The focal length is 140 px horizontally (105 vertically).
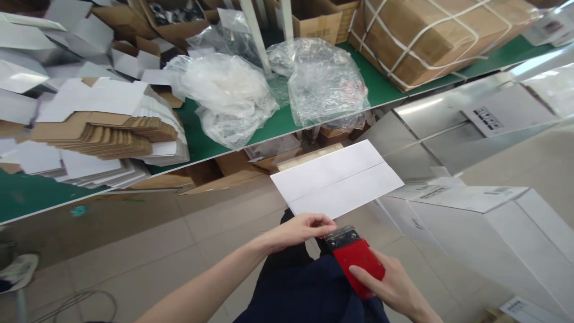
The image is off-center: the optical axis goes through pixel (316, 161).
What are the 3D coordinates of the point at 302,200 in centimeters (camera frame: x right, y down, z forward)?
(-4.9, 18.0, 48.5)

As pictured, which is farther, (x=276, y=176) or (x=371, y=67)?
(x=371, y=67)

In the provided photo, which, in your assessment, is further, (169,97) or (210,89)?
(169,97)

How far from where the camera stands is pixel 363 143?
56.4cm

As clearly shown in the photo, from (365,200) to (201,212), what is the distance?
1423 mm

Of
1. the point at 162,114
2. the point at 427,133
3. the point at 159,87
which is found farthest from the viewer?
the point at 427,133

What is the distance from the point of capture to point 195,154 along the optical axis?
0.587 metres

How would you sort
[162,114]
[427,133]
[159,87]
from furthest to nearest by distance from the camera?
[427,133] > [159,87] > [162,114]

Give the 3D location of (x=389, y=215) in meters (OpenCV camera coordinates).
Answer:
(0.530, 0.528, 1.030)

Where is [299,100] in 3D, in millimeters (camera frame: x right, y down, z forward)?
(-79, -372, 642)

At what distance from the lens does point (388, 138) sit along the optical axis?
878 mm

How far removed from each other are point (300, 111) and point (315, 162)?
0.322 m

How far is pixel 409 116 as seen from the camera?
2.477 feet

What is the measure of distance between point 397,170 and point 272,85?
1.004 metres

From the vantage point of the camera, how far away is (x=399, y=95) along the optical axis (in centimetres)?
78.3

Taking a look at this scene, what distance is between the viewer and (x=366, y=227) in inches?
50.19

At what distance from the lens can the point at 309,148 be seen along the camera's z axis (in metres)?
1.491

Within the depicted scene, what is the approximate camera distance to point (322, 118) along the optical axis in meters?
0.646

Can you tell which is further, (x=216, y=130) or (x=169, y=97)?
(x=169, y=97)

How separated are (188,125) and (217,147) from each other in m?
0.162

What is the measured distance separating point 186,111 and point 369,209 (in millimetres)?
1410

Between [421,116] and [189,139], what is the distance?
1130 mm

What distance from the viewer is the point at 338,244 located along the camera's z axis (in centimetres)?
28.3
